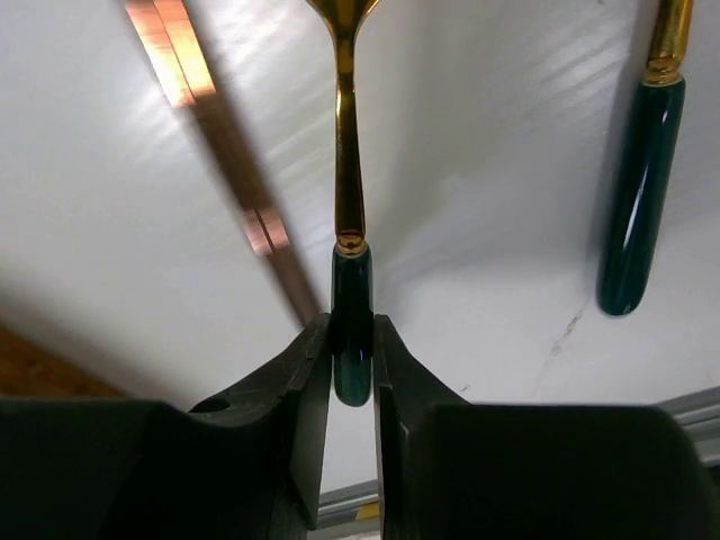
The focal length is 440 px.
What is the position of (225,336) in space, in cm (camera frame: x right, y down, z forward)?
(-6.5, 3.1, 19.7)

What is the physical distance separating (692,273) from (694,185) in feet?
0.131

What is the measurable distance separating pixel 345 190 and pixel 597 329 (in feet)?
0.420

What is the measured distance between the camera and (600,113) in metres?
0.121

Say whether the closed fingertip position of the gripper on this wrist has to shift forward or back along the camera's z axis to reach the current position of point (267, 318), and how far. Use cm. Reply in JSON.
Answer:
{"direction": "forward", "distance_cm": 3.8}

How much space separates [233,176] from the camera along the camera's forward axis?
142mm

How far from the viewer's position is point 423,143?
0.428 feet

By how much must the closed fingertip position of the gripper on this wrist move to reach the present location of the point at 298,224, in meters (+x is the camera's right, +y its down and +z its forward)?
(-0.019, -0.034, 0.004)

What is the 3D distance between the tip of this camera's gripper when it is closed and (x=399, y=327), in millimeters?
42

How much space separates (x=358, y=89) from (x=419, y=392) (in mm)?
83

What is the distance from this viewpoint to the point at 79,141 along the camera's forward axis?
0.449ft

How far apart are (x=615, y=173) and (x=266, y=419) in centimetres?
12.4

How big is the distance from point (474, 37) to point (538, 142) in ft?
0.117

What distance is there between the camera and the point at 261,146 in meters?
0.134

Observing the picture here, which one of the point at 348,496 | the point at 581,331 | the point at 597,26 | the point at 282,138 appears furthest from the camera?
the point at 348,496

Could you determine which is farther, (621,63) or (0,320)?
(0,320)

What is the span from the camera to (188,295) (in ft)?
0.593

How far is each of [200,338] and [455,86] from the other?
0.496 feet

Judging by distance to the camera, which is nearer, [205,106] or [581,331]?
[205,106]

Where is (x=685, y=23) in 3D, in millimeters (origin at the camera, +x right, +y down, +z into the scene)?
(73, -56, 101)

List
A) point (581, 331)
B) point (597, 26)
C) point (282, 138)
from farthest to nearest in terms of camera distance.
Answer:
point (581, 331)
point (282, 138)
point (597, 26)

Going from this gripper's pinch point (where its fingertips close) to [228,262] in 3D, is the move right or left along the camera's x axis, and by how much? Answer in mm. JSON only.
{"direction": "left", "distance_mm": 48}

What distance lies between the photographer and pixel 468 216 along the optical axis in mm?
147

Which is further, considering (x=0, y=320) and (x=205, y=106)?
(x=0, y=320)

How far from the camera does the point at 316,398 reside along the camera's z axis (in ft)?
0.320

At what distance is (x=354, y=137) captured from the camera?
0.109 m

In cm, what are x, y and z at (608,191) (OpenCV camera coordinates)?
(7.4, -2.3, 13.7)
